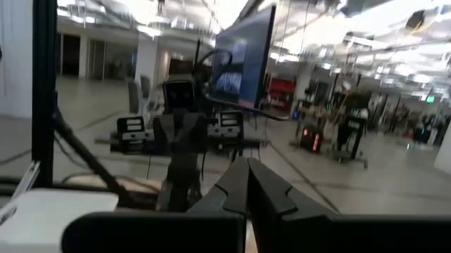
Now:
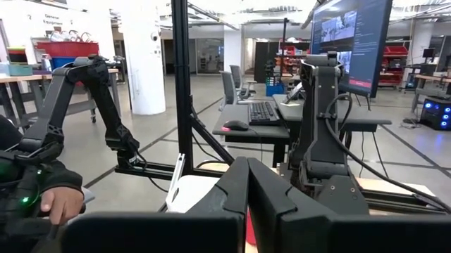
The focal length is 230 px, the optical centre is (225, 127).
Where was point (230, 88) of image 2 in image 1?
[136, 98]
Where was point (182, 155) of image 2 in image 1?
[35, 165]
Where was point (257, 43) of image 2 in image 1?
[172, 59]
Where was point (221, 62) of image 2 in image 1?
[132, 71]
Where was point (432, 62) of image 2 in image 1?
[309, 99]
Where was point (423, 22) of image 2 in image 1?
[305, 67]
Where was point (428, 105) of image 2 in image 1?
[305, 132]
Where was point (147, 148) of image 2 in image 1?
[16, 159]
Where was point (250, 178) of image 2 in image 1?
on the gripper
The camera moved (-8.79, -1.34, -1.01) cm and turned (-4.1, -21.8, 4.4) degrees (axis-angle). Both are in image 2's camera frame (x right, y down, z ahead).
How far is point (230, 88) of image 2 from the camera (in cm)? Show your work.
Same point in image 1: (136, 98)
Lens distortion: small
Without the rotation = (136, 98) rotated by (4.1, 21.8, -4.4) degrees = (225, 87)
Shift in x = 225 - 230 = -5 px, too small to triangulate
Depth ~ 360.2 cm
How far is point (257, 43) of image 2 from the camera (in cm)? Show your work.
Same point in image 1: (172, 59)
Lens distortion: small
Without the rotation = (172, 59) rotated by (4.1, 21.8, -4.4) degrees = (255, 43)
Shift in x = 255 - 257 = -2 px, too small to triangulate
Depth ~ 507.7 cm
